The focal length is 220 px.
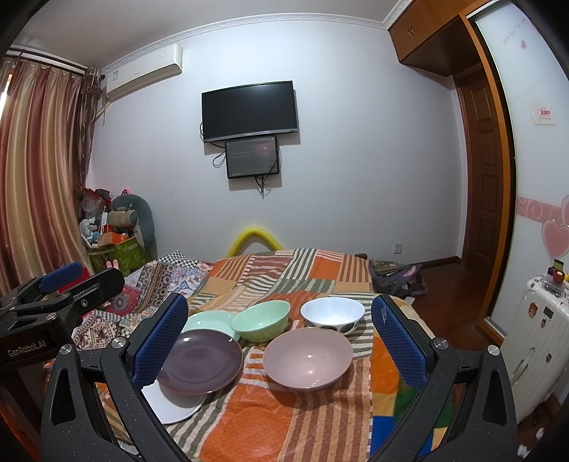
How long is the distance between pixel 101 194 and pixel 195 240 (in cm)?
103.7

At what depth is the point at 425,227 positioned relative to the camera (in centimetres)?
174.6

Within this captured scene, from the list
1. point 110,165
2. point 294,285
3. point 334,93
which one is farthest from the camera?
point 110,165

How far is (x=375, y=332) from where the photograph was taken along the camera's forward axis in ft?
1.354

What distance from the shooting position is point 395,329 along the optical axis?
0.283 feet

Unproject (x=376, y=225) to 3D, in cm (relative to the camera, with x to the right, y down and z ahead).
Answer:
(83.5, -9.4, 174.3)

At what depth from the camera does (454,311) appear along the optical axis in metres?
1.163

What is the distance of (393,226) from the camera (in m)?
1.745

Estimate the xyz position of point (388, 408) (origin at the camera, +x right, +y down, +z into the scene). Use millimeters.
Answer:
(182, 284, 244)

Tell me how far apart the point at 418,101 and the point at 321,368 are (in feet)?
7.231

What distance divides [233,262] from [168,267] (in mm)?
377

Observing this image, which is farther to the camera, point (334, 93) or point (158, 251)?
point (158, 251)

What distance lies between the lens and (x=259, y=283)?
0.790m

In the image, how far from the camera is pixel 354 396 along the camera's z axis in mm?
258

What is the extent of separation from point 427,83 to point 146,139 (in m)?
2.694

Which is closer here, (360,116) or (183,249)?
(360,116)

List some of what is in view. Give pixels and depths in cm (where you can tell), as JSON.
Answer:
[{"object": "white plate", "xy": [174, 401], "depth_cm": 29.5}, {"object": "green bowl", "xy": [260, 320], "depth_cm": 52.1}, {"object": "white suitcase", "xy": [533, 341]}, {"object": "dark purple plate", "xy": [200, 360], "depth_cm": 39.2}, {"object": "pale green plate", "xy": [209, 320], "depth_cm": 55.6}, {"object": "pink bowl", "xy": [307, 357], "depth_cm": 37.6}]

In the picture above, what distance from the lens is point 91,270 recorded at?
128.7cm
